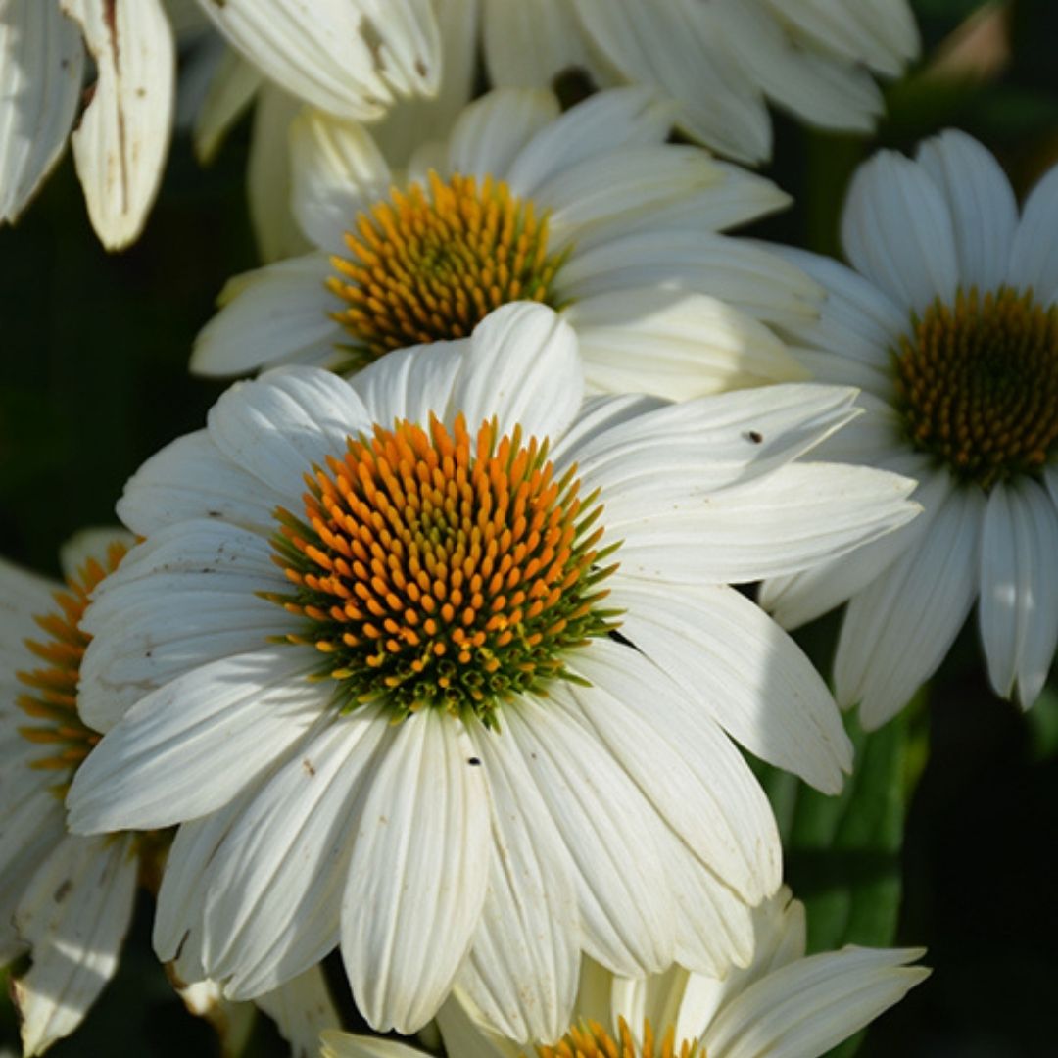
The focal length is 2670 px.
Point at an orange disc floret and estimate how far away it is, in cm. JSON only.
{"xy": [442, 566], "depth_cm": 28.1}
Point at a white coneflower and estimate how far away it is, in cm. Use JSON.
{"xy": [467, 672], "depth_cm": 28.0}
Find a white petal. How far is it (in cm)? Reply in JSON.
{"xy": [414, 873], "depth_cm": 26.6}
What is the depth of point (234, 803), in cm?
27.5
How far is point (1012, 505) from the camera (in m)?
0.312
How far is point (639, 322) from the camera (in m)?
0.313
